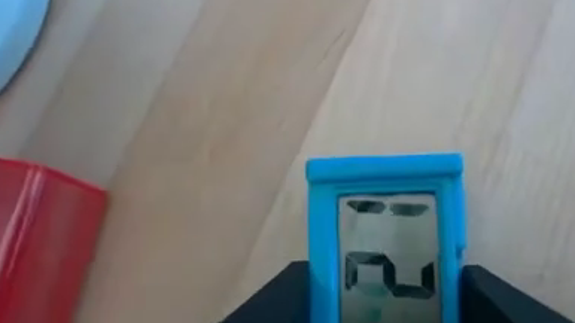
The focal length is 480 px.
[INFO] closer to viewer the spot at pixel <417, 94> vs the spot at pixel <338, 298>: The spot at pixel <338, 298>
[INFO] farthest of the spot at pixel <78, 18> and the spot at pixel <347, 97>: The spot at pixel <78, 18>
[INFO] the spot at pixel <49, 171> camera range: 11.7 cm
